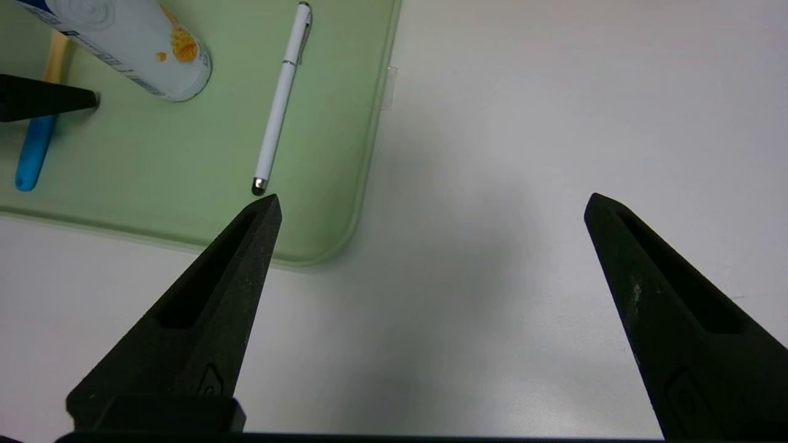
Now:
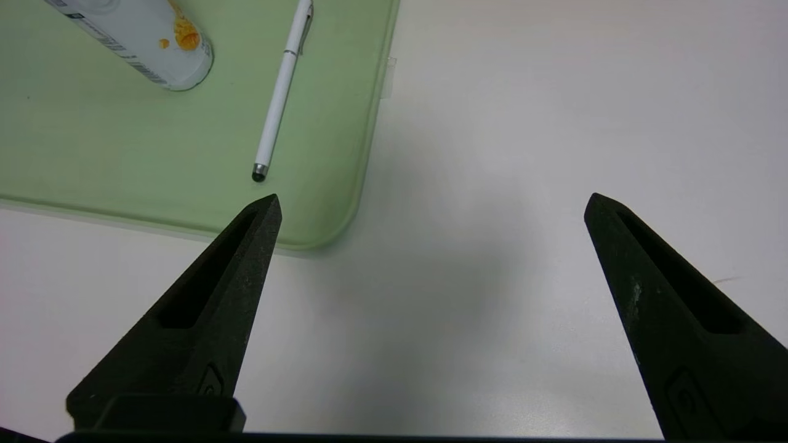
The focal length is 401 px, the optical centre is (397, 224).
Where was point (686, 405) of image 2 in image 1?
on the gripper
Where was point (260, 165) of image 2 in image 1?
[259, 179]
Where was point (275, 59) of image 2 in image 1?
[274, 70]
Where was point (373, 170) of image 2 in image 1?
[373, 184]
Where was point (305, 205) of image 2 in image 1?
[305, 220]
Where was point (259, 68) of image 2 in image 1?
[258, 78]
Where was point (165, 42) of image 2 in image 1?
[162, 55]
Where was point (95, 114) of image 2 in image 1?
[94, 125]
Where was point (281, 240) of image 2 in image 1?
[283, 250]
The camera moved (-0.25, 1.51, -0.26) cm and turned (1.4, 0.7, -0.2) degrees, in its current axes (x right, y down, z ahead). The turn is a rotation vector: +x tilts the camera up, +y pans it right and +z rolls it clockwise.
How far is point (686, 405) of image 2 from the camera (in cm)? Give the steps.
In image 1: it moves with the camera, so can't triangulate
Estimated depth: about 7.3 cm
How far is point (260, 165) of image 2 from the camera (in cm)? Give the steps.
In image 1: (259, 179)
Lens distortion: small
Without the rotation = (259, 179) rotated by (-1.4, -0.7, 0.2) degrees = (254, 188)
Shift in y = 188 - 165 = 23 px
Pixels from centre = 188 - 224 = -36 px
Depth = (focal length * move down - pixels from centre * move ahead) / shift = (401 * 1.51 - (-36) * (-0.26)) / 23 = (605.51 - 9.36) / 23 = 596.15 / 23 = 25.9 cm
